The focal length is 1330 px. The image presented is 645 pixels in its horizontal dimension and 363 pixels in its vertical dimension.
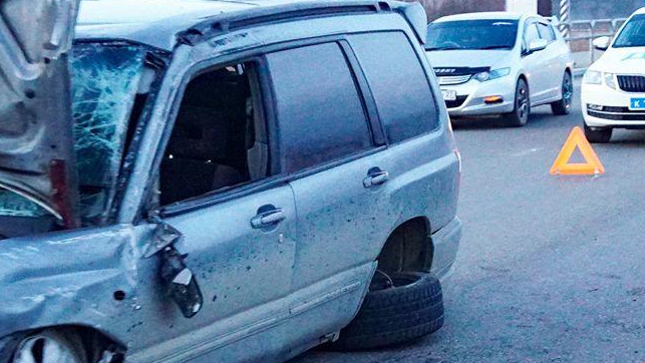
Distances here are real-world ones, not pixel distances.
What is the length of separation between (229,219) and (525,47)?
620 inches

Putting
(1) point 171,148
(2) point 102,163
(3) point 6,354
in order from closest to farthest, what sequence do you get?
(3) point 6,354 → (2) point 102,163 → (1) point 171,148

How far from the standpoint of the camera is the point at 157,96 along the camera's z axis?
495cm

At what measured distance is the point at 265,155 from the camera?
5.60 m

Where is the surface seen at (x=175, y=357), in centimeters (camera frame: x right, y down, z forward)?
(-53, 64, 480)

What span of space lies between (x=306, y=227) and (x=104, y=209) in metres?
1.17

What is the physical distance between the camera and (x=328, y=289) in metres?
5.85

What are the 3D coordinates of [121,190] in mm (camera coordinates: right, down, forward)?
(-713, 30, 4706)

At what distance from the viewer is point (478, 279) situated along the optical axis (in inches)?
335

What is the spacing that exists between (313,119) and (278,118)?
0.24 meters

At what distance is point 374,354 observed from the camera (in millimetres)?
6501

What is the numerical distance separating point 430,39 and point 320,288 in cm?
1574

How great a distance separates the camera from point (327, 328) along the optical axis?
5.98 metres

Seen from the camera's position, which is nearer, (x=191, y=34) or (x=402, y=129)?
(x=191, y=34)

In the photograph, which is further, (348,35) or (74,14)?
(348,35)

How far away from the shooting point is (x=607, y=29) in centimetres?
4824

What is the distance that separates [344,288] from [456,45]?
14808 mm

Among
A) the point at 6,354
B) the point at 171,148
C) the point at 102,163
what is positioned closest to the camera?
the point at 6,354

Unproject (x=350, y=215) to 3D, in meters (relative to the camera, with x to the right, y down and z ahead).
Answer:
(0.12, 0.15, 5.93)

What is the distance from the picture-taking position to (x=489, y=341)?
22.6 ft

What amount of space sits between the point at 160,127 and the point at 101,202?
395 millimetres

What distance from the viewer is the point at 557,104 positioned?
2222cm

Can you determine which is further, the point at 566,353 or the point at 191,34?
the point at 566,353
